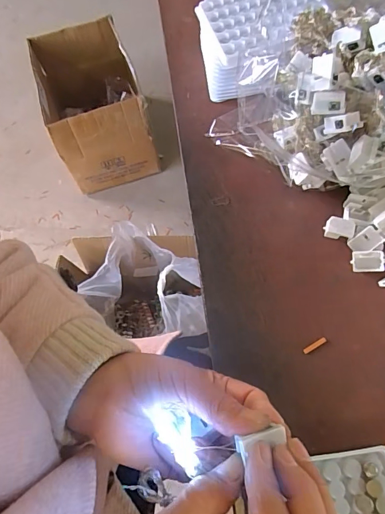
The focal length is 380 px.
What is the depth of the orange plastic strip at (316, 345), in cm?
33.3
